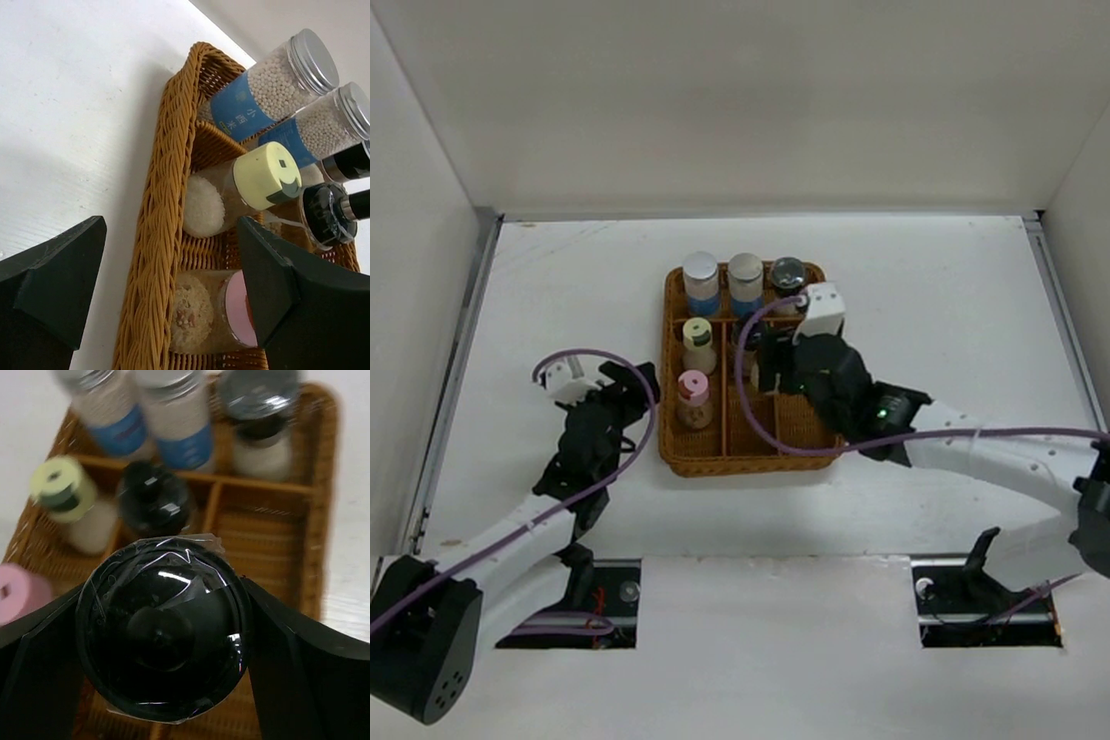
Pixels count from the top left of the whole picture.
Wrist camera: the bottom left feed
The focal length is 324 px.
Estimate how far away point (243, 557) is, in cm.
33.1
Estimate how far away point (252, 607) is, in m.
0.11
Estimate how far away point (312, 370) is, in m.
0.41
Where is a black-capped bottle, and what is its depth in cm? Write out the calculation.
Pixel: (164, 666)
Edges: (123, 548), (205, 711)
Apparent span = sqrt((205 - 123)^2 + (711 - 548)^2) = 182 px
Real span ≈ 5.8 cm
Distance = focal length * real span / apparent span = 324 * 5.8 / 182 = 10.3 cm
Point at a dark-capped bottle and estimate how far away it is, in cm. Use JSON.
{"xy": [258, 404], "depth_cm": 23.8}
